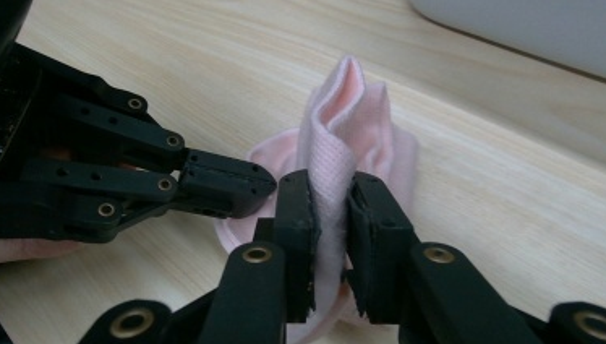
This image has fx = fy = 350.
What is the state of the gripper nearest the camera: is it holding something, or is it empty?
The gripper nearest the camera is closed around an item and holding it.

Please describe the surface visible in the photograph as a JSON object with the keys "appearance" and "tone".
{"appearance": "wood grain", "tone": "light"}

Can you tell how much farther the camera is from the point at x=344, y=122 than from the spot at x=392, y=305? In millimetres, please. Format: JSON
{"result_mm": 35}

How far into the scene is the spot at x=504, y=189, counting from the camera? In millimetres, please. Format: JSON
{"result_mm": 156}

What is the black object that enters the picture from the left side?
A second robotic gripper

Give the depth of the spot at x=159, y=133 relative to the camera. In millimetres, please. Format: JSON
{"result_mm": 148}

